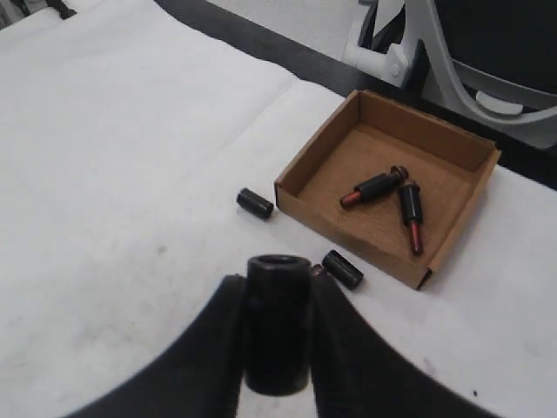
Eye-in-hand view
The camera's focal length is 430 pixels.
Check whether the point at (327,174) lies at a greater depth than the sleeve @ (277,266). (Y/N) Y
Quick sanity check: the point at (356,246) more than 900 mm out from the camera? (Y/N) N
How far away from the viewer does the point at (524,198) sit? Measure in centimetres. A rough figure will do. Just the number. 41
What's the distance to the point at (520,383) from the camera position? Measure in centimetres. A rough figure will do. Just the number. 32
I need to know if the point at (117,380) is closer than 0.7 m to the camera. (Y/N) Y
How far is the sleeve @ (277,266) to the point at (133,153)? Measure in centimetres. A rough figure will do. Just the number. 40
